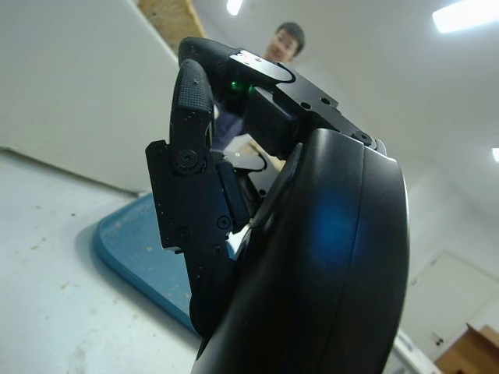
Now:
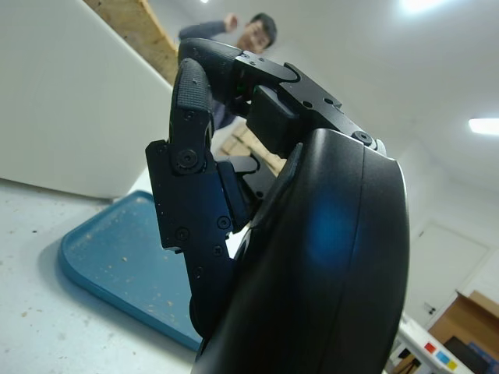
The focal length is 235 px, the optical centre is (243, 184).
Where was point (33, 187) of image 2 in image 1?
[72, 175]
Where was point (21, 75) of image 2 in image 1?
[78, 73]
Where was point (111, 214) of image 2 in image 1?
[137, 207]
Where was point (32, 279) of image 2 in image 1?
[70, 256]
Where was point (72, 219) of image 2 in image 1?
[104, 207]
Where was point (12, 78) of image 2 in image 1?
[71, 75]
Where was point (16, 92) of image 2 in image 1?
[72, 87]
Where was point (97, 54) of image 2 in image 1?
[145, 59]
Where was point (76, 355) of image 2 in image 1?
[105, 330]
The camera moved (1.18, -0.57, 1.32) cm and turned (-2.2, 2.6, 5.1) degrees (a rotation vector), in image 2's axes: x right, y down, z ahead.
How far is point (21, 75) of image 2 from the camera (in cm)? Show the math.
In image 1: (78, 73)
Lens distortion: too large to triangulate
Estimated depth ≈ 16.7 cm
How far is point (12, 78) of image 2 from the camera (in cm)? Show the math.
In image 1: (71, 75)
Lens distortion: too large to triangulate
Estimated depth ≈ 16.4 cm
